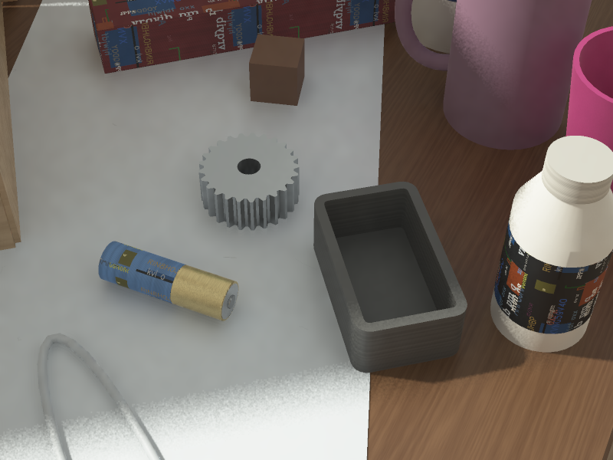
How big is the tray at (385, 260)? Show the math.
True size ≈ 9.7 cm
Opposite edges: (362, 188), (418, 362)
Size in the image = √((418 - 362)² + (362 - 188)²) = 183 px
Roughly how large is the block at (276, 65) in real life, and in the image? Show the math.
True size ≈ 4.1 cm
Opposite edges: (273, 102), (280, 36)
Size in the image = √((280 - 273)² + (102 - 36)²) = 66 px
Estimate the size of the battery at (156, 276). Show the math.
True size ≈ 7.3 cm
Opposite edges: (100, 258), (235, 303)
Size in the image = √((235 - 100)² + (303 - 258)²) = 142 px
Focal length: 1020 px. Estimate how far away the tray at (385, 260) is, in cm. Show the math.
Distance from the camera = focal length × true size / size in the image = 1020 × 9.7 / 183 = 54.1 cm
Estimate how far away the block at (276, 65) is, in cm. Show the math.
Distance from the camera = focal length × true size / size in the image = 1020 × 4.1 / 66 = 63.4 cm
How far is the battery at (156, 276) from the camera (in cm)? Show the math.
Distance from the camera = focal length × true size / size in the image = 1020 × 7.3 / 142 = 52.4 cm
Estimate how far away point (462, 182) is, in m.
0.585
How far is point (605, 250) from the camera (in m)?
0.456
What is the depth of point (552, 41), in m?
0.549
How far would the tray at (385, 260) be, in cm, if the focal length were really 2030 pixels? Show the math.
Distance from the camera = focal length × true size / size in the image = 2030 × 9.7 / 183 = 107.6 cm
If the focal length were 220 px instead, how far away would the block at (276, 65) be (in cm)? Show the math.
Distance from the camera = focal length × true size / size in the image = 220 × 4.1 / 66 = 13.7 cm
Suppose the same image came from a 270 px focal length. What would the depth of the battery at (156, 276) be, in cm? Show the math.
Distance from the camera = focal length × true size / size in the image = 270 × 7.3 / 142 = 13.9 cm
